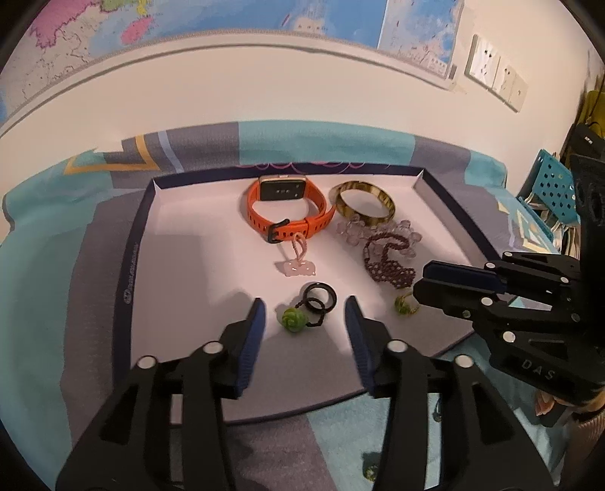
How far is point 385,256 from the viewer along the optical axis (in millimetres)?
174

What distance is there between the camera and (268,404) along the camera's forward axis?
0.103m

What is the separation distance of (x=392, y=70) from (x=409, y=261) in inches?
9.82

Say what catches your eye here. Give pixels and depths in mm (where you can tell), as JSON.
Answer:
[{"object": "looped cord", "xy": [296, 264]}, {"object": "tray", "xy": [130, 241], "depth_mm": 124}, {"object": "green bead charm", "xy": [293, 320], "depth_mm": 129}, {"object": "yellowish cord", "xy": [404, 305]}]

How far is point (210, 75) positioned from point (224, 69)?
0.017 m

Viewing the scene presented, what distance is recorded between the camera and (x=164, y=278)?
0.462 feet

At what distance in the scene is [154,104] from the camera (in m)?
0.184

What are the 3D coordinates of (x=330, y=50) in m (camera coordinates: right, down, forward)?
(0.030, -0.221, 0.196)

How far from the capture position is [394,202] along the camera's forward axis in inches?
8.74

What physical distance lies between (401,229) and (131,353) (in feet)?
0.743

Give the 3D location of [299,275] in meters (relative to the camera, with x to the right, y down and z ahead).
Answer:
(-0.003, 0.021, 0.161)

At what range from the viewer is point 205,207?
190 millimetres

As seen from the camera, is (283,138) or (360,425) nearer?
(360,425)

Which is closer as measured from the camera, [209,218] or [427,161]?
[209,218]

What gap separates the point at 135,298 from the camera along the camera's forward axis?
113 mm

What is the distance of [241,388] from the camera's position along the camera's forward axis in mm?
69

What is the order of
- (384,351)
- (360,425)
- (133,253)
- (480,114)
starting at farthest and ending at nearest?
(480,114), (133,253), (360,425), (384,351)

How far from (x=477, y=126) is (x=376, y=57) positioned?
278mm
